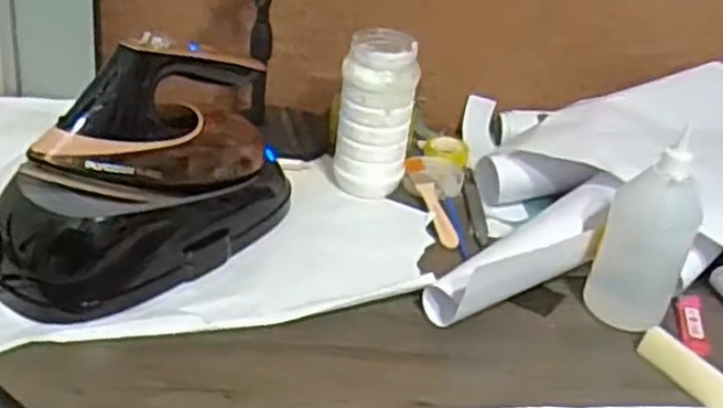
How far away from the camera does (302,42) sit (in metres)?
1.033

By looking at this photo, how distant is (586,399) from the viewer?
0.705m

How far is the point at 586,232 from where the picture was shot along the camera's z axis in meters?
0.785

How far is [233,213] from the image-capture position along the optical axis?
0.837 m

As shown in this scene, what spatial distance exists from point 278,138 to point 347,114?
6.14 inches

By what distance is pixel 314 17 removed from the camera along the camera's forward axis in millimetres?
1024

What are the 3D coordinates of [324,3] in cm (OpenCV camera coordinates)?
(-4.5, -24.5, 101.8)

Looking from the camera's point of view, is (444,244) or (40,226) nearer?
(40,226)

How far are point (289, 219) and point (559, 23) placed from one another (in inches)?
17.46

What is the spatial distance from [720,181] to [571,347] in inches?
10.60

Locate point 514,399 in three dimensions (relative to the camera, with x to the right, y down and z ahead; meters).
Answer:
(0.129, 0.165, 0.703)

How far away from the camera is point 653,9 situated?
3.395ft

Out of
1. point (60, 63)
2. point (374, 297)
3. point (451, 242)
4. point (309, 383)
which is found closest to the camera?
point (309, 383)

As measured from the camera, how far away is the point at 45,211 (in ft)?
2.273

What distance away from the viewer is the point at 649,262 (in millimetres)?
749

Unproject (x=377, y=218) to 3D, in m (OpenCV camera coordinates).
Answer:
(0.017, 0.016, 0.877)

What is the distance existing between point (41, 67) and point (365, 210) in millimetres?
434

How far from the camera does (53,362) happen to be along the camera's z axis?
2.202 feet

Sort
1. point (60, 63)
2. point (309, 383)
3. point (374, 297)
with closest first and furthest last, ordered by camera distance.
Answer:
point (309, 383), point (374, 297), point (60, 63)

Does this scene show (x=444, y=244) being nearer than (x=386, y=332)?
No

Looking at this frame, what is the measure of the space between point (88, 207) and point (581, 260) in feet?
1.477

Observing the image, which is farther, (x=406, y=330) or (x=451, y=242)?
(x=451, y=242)

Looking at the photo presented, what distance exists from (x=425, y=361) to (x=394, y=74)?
0.298m
